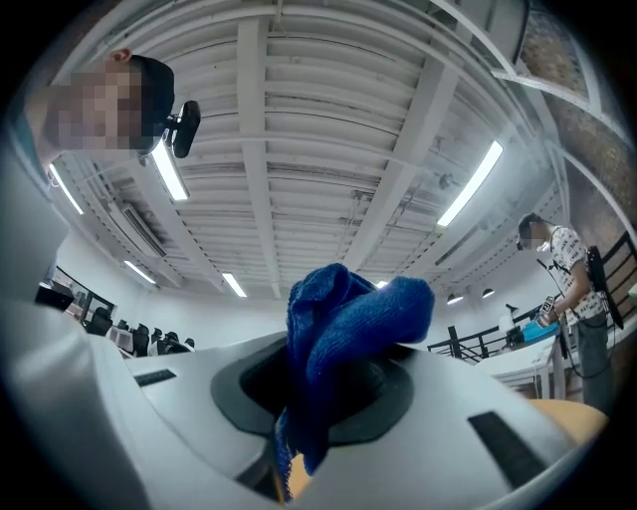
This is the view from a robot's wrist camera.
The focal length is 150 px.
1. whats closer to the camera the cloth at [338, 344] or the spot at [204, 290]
The cloth at [338, 344].
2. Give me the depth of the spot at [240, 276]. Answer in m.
3.61 m.
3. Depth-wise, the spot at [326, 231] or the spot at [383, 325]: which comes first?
The spot at [383, 325].
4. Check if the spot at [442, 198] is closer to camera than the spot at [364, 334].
No.
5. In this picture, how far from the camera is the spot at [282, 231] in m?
2.37 m.
